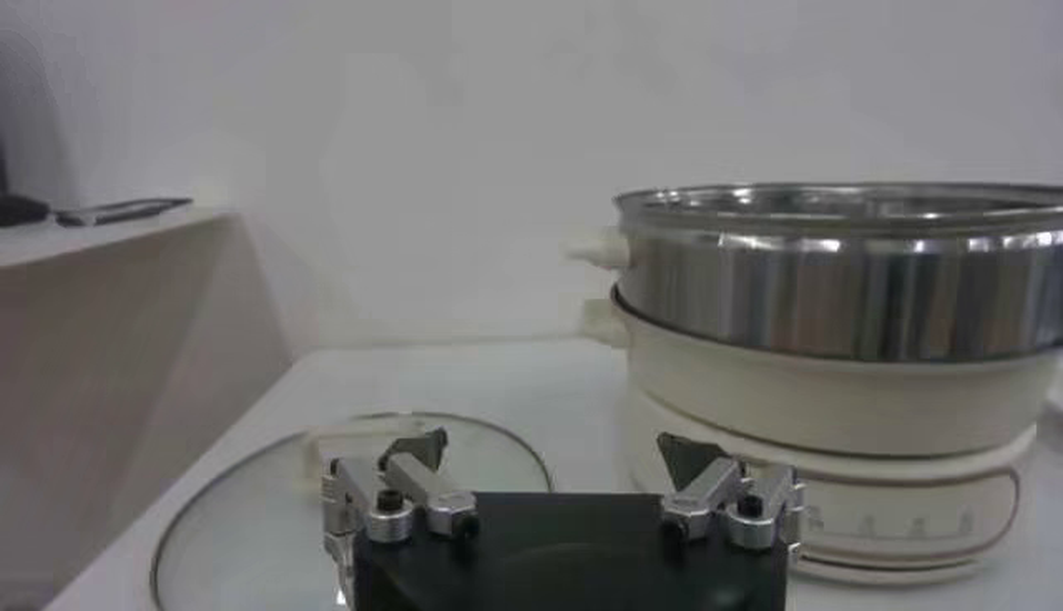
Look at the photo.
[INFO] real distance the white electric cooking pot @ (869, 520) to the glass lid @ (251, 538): 41.3 centimeters.
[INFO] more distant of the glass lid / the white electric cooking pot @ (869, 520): The glass lid.
